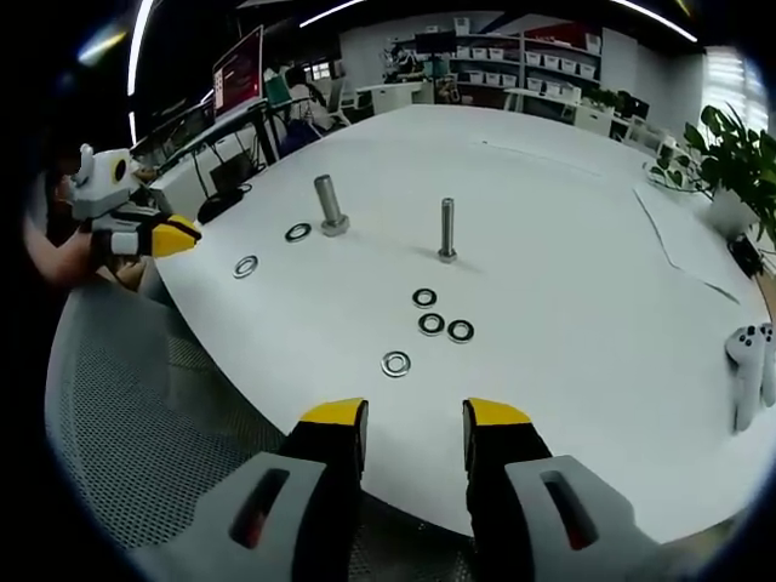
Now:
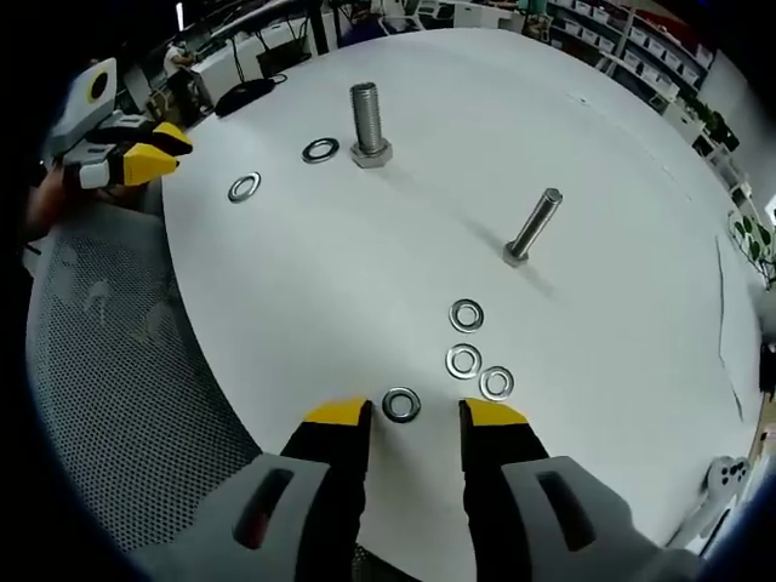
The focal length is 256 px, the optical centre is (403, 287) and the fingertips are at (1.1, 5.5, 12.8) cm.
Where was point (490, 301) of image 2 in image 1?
[437, 286]
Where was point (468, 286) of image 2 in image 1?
[419, 282]
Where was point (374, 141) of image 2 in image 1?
[335, 215]
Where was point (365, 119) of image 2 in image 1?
[327, 201]
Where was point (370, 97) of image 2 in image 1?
[328, 185]
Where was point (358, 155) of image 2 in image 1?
[326, 228]
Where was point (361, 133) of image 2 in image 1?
[327, 211]
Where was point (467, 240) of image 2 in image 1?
[411, 258]
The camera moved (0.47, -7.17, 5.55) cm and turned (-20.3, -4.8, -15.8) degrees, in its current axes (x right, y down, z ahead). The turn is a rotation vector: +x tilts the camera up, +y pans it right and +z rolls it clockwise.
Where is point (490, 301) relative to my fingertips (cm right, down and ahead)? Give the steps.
Match in image 1: (437, 286)
Lens distortion: small
Without the rotation = (437, 286) rotated by (20.3, 4.8, 15.8) degrees = (474, 205)
Shift in y = 205 - 301 = -96 px
Pixels from centre = 205 - 287 = -82 px
Depth = (focal length * move down - pixels from centre * move ahead) / shift = (256 * (-7.17) - (-82) * 5.55) / (-96) = (-1835.52 - (-455.1)) / (-96) = -1380.42 / (-96) = 14.4 cm
Right of the camera ~ 5.1 cm
Down from the camera ~ 0.8 cm
From the fingertips = (right, down, depth) - fingertips = (5.1, 0.8, 14.4) - (1.1, 5.5, 12.8) = (4.0, -4.7, 1.6) cm
Would closing now pinch that exact spot? no
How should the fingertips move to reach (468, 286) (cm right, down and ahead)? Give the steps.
Match in image 1: (419, 282)
Lens distortion: small
Without the rotation = (419, 282) rotated by (20.3, 4.8, 15.8) degrees = (457, 196)
Shift in y = 196 - 286 = -90 px
Pixels from centre = 196 - 287 = -91 px
Depth = (focal length * move down - pixels from centre * move ahead) / shift = (256 * (-7.17) - (-91) * 5.55) / (-90) = (-1835.52 - (-505.05)) / (-90) = -1330.47 / (-90) = 14.8 cm
Right of the camera = (x - centre x) * depth / focal length = (468 - 403) * 14.8 / 256 = 3.8 cm
Down from the camera = (y - centre y) * depth / focal length = (286 - 287) * 14.8 / 256 = -0.1 cm
From the fingertips = (right, down, depth) - fingertips = (3.8, -0.1, 14.8) - (1.1, 5.5, 12.8) = (2.7, -5.6, 2.0) cm
Would closing now pinch that exact spot? no
